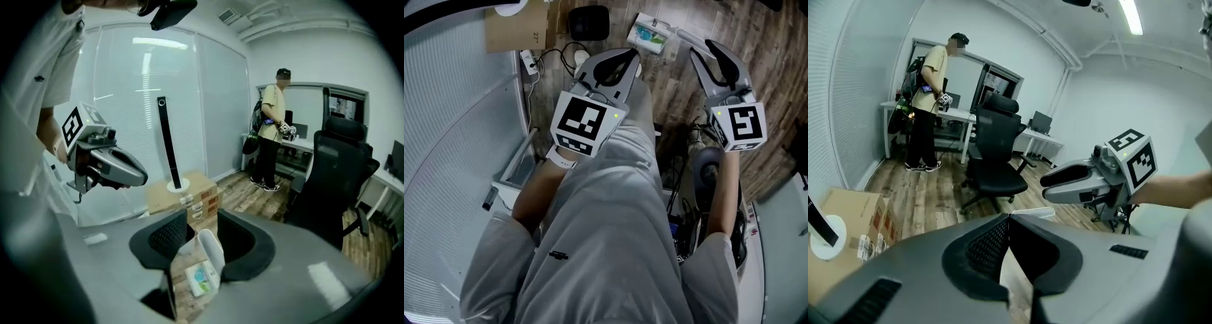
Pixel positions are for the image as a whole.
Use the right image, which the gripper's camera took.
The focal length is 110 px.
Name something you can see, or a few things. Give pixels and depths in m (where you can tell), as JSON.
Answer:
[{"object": "white worktop", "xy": [959, 113]}, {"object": "black office chair", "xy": [996, 155], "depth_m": 1.310}]

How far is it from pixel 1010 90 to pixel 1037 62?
3.150ft

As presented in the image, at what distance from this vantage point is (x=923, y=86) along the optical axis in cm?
80.7

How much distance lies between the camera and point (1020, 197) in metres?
1.634

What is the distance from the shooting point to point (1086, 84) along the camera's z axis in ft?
7.803

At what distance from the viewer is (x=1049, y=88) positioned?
8.661ft

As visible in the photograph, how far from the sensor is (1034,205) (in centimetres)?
157.5

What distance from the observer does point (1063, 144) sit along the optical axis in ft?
9.537

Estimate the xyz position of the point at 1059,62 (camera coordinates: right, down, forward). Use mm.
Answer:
(1331, -2674, 2358)

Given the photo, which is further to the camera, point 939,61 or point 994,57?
point 994,57

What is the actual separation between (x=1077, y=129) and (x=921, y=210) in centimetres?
342.4

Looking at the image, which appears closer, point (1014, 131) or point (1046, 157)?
point (1014, 131)

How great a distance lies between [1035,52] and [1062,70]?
1.056m

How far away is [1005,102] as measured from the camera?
116.3 centimetres

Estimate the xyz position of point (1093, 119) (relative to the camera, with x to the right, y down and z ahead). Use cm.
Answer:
(203.1, -100.9, 231.7)

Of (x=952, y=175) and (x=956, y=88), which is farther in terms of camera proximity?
(x=956, y=88)

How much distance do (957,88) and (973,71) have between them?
450mm

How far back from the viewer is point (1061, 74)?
8.522 feet
